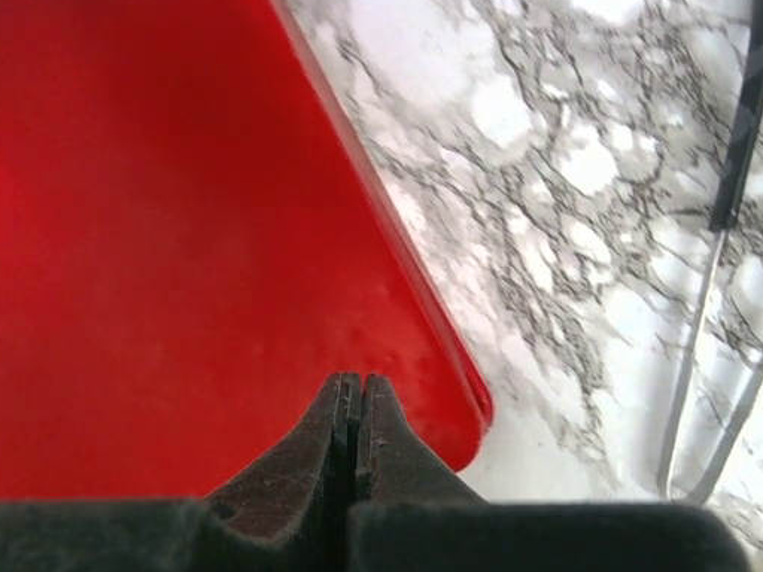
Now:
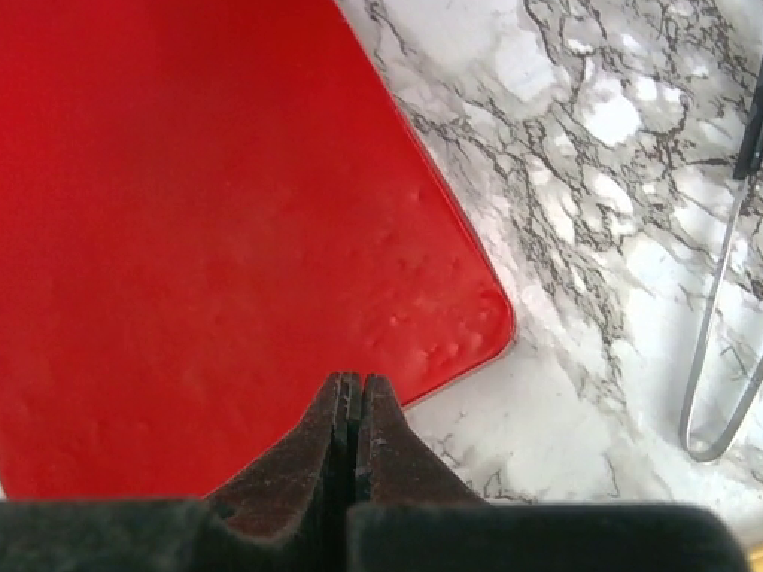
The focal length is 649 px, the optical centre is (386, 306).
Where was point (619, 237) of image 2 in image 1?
[597, 287]
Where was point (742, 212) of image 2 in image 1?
[718, 263]
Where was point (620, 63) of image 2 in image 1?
[596, 110]
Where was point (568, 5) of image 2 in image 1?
[544, 49]
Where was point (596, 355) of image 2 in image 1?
[576, 405]
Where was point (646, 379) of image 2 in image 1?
[625, 428]
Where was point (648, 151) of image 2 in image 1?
[625, 200]
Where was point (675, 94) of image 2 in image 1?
[651, 143]
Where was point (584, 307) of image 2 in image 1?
[564, 357]
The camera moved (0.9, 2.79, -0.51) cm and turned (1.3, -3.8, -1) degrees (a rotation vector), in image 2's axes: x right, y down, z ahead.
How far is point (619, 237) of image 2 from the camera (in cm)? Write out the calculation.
Same point in image 1: (597, 287)
Lens distortion: small
Corrected for the turn = (597, 287) rotated by (-1.3, 3.8, 1) degrees = (646, 306)
Shift in y = 306 - 237 = 69 px
Pixels from centre = 306 - 306 = 0 px
Depth = (focal length * move down - pixels from centre * move ahead) / shift = (649 * 2.79 - 0 * (-0.51)) / 69 = (1810.71 - 0) / 69 = 1810.71 / 69 = 26.2 cm
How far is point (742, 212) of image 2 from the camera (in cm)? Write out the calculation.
Same point in image 1: (718, 263)
Lens distortion: small
Corrected for the turn = (718, 263) rotated by (-1.3, 3.8, 1) degrees = (774, 283)
Shift in y = 283 - 212 = 71 px
Pixels from centre = 283 - 306 = -23 px
Depth = (focal length * move down - pixels from centre * move ahead) / shift = (649 * 2.79 - (-23) * (-0.51)) / 71 = (1810.71 - 11.73) / 71 = 1798.98 / 71 = 25.3 cm
